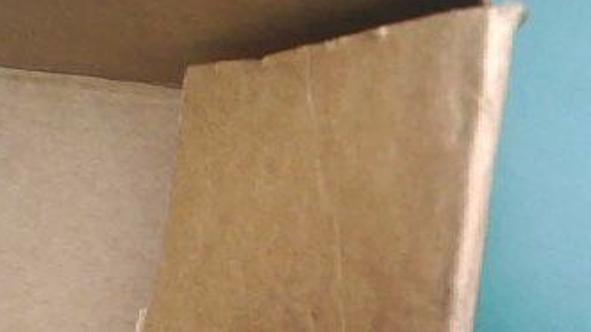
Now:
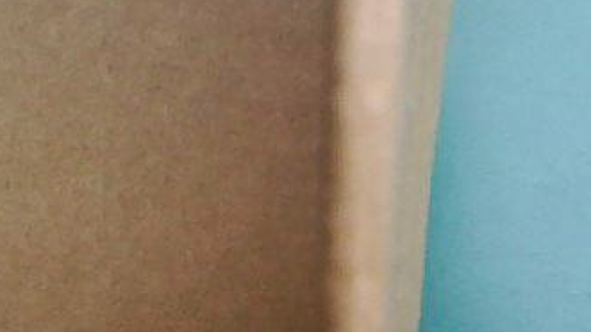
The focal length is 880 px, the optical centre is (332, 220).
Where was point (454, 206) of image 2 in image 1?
[500, 309]
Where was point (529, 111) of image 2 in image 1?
out of view
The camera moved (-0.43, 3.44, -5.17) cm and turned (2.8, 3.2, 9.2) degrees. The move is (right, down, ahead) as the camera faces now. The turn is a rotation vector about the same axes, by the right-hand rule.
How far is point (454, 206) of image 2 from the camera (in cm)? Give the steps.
Match in image 1: (500, 309)
Lens distortion: small
Corrected for the turn = (500, 309) rotated by (-2.8, -3.2, -9.2) degrees = (466, 327)
Shift in y = 327 - 206 = 121 px
Pixels from centre = 327 - 220 = 107 px
Depth = (focal length * move down - pixels from centre * move ahead) / shift = (880 * 3.44 - 107 * (-5.17)) / 121 = (3027.2 - (-553.19)) / 121 = 3580.39 / 121 = 29.6 cm
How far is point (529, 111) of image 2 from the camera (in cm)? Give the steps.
Match in image 1: out of view, so can't triangulate
Depth ≈ 29.7 cm
